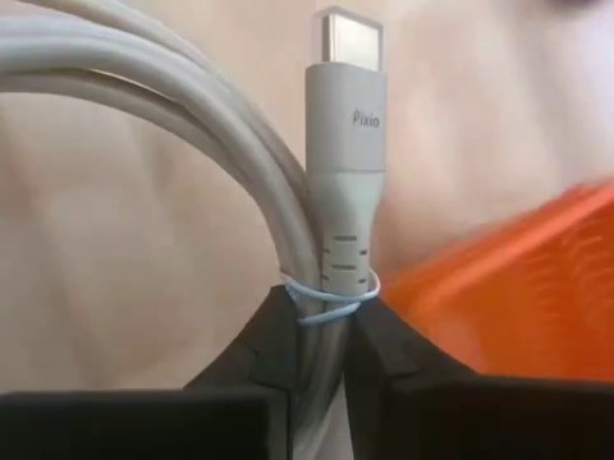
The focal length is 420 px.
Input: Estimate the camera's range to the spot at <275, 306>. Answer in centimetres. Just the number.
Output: 9
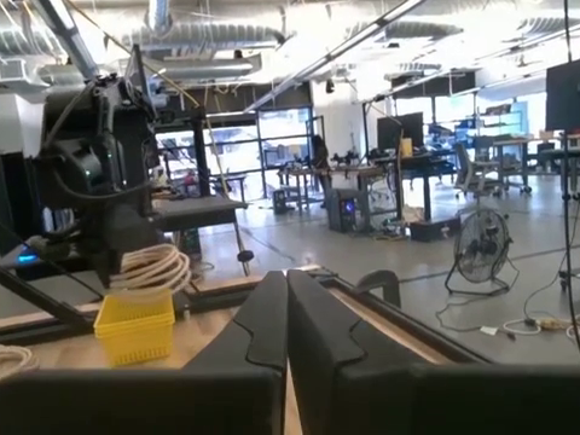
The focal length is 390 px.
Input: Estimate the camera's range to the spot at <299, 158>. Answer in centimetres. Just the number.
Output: 559
